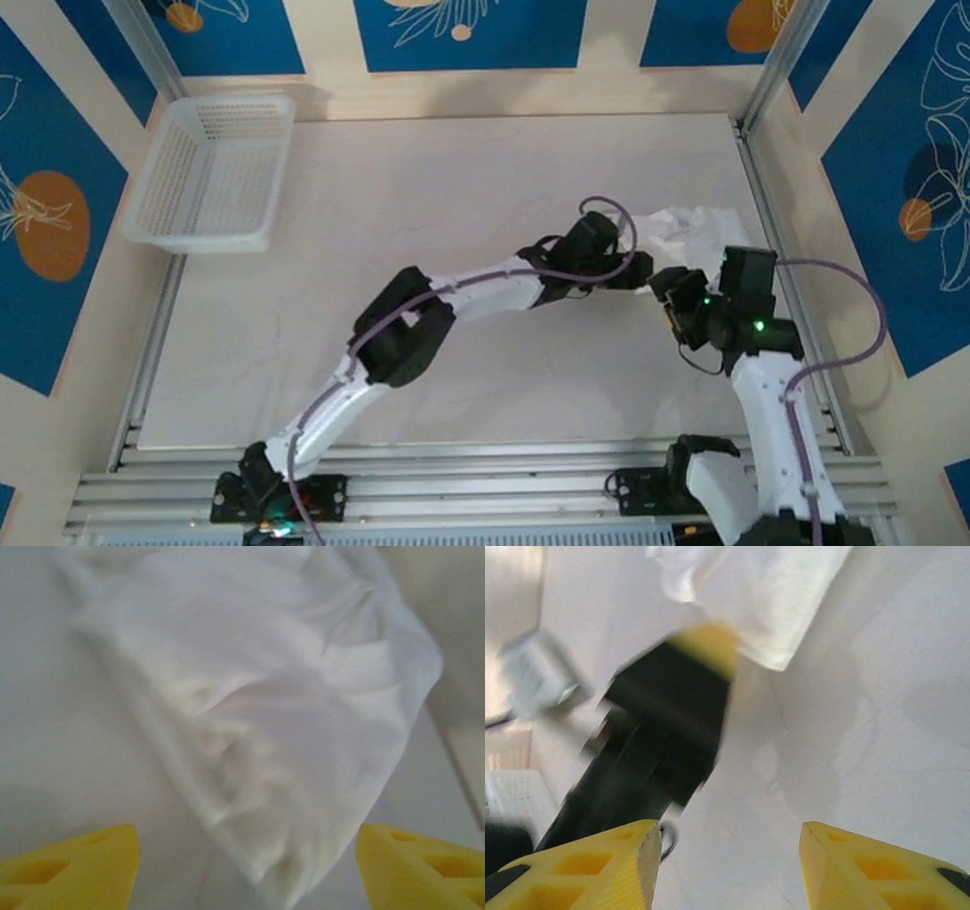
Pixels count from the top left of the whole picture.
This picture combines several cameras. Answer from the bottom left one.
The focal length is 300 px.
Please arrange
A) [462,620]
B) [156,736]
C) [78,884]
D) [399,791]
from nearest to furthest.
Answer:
[78,884] < [156,736] < [399,791] < [462,620]

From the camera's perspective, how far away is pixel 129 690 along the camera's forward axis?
120 millimetres

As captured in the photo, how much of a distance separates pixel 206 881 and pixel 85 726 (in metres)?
0.077

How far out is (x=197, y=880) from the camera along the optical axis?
0.389ft

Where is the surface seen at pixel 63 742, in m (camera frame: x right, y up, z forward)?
(-0.062, -0.005, 0.102)

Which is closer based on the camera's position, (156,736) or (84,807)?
(84,807)

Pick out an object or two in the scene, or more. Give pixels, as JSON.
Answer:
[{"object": "t-shirt", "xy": [265, 714]}]

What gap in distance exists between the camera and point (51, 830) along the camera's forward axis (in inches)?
3.70

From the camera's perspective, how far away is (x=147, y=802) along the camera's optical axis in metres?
0.114

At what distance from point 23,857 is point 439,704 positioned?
15.85 inches

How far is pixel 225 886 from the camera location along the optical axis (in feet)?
0.410

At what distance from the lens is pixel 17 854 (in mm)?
88

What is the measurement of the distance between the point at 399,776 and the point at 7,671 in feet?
0.820

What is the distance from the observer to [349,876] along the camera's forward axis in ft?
0.567

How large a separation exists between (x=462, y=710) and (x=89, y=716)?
0.382m

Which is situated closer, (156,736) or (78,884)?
(78,884)

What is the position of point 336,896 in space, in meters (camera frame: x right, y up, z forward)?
(0.051, -0.093, 0.163)

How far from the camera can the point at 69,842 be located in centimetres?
7.8
